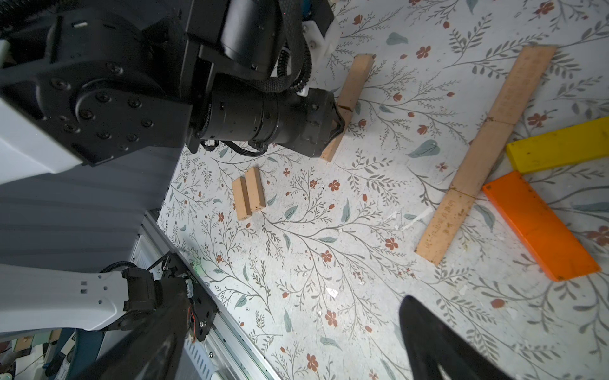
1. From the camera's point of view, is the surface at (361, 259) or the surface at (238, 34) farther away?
the surface at (361, 259)
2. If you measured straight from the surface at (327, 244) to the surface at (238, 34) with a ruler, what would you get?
25.6 cm
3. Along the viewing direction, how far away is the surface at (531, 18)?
22.6 cm
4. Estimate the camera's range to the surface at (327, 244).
30.8 cm
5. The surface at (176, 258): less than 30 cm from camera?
no
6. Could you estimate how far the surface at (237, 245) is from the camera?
40.8 cm
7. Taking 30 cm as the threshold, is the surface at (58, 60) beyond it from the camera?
no
